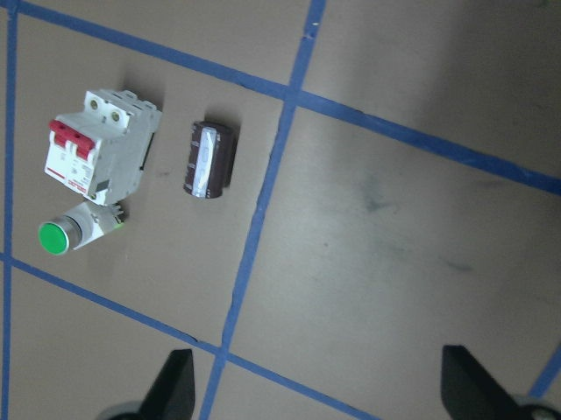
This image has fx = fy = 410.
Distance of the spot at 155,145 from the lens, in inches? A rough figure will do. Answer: 13 in
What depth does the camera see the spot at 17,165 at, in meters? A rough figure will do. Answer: 0.36 m
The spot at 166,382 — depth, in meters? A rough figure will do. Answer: 0.12 m
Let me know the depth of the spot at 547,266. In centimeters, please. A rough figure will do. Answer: 27 cm
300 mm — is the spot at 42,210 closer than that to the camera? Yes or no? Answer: no
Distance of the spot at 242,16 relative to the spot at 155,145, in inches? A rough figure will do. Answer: 5 in
